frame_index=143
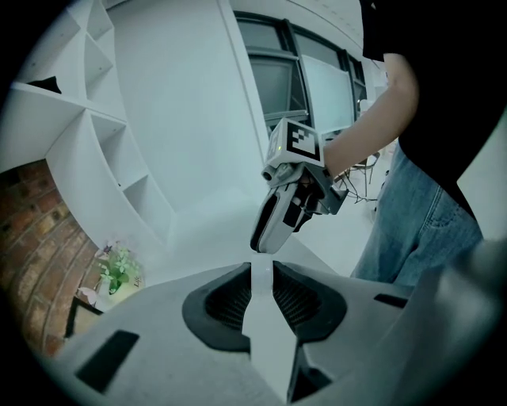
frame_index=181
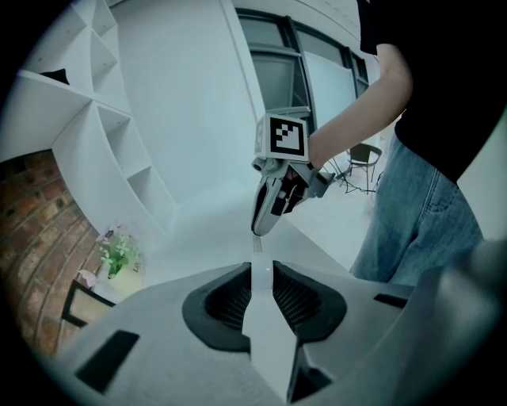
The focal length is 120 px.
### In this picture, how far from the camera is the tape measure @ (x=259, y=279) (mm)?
93

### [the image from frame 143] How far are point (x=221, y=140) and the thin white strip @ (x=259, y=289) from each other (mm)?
891

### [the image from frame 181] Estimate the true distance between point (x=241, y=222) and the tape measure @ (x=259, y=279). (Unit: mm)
266

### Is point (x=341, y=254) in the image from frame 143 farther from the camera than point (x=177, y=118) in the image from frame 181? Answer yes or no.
yes

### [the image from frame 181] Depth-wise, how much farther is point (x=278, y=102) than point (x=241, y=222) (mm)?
910

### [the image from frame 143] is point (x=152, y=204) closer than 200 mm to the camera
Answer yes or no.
no

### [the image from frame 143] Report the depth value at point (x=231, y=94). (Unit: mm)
668

